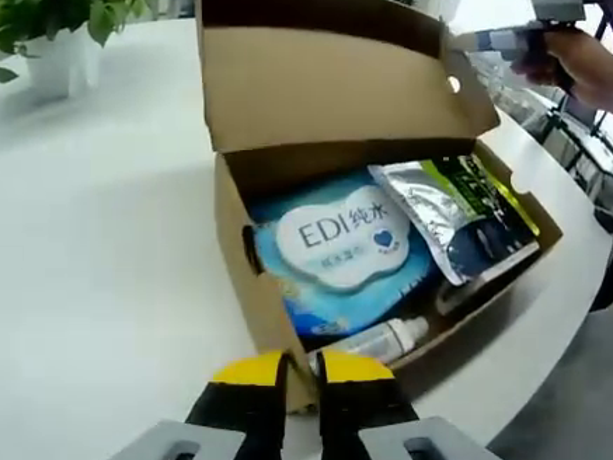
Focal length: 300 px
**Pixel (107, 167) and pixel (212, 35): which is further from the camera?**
pixel (107, 167)

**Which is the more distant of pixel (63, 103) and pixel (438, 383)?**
pixel (63, 103)

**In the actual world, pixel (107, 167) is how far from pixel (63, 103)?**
244mm

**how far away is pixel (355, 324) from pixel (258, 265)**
93mm

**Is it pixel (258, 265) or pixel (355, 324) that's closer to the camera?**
pixel (258, 265)

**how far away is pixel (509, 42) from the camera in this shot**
207mm

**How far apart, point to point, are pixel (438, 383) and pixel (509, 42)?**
335mm

